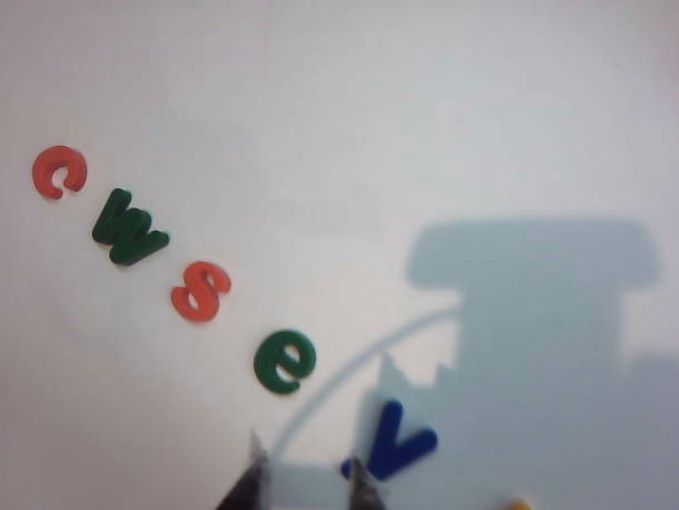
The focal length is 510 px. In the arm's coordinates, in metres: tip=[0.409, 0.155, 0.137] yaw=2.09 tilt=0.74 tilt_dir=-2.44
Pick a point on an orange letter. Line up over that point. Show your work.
Orange letter: at (196, 274)
Where the gripper would land: (377, 413)
Gap right in the picture ≈ -0.074 m
Gap up in the picture ≈ 0.052 m
Picture right, in the arm's axes = (cos(yaw), sin(yaw)) = (cos(2.09), sin(2.09)) = (-0.496, 0.868)
Picture up, in the arm's axes = (-sin(yaw), cos(yaw)) = (-0.868, -0.496)
Move = gap right × picture right + gap up × picture up = -0.074 × (-0.496, 0.868) + 0.052 × (-0.868, -0.496) = (-0.008, -0.090) m
Goal = tip + move = (0.409, 0.155) + (-0.008, -0.090) = (0.401, 0.065) m
Distance to move = √((-0.008)² + (-0.090)²) = 0.090 m
Lined up already (within 0.02 m)? 0.090 ≥ 0.02, so no
